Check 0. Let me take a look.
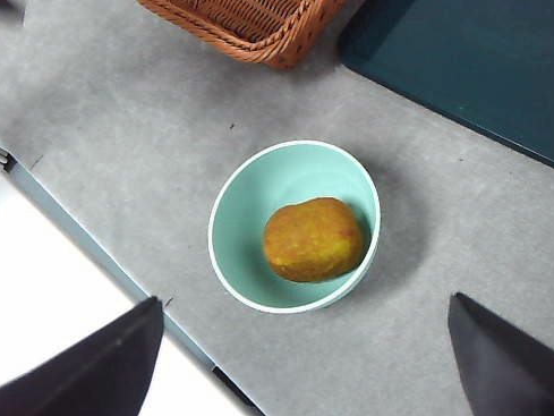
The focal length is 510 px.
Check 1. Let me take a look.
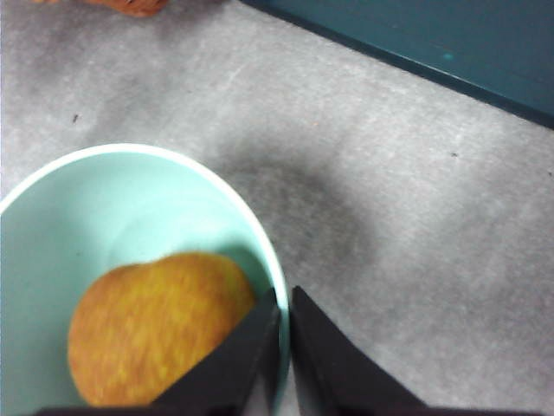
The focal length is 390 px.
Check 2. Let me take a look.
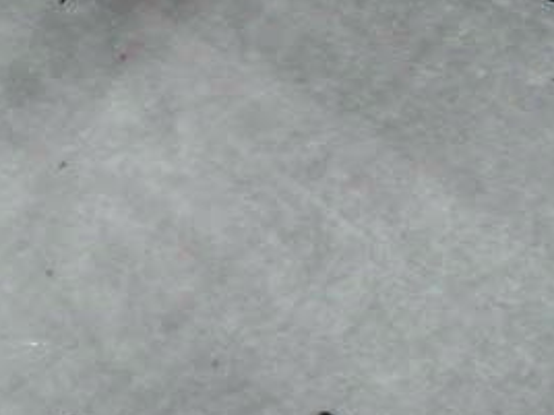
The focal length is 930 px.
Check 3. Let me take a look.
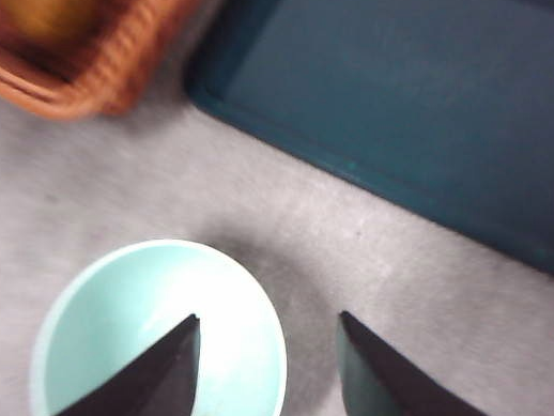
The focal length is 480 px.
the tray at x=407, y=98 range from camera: 29.4 centimeters
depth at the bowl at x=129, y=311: 26.3 centimeters
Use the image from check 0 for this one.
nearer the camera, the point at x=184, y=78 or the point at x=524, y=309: The point at x=524, y=309
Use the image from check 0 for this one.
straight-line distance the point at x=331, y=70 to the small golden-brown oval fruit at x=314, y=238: 17.1 centimeters
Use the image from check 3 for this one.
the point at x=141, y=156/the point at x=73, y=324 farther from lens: The point at x=141, y=156
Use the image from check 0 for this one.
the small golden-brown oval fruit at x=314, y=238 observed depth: 33.6 centimeters
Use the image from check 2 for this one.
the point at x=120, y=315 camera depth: 32.4 centimeters
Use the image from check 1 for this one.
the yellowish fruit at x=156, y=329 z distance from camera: 10.8 centimeters
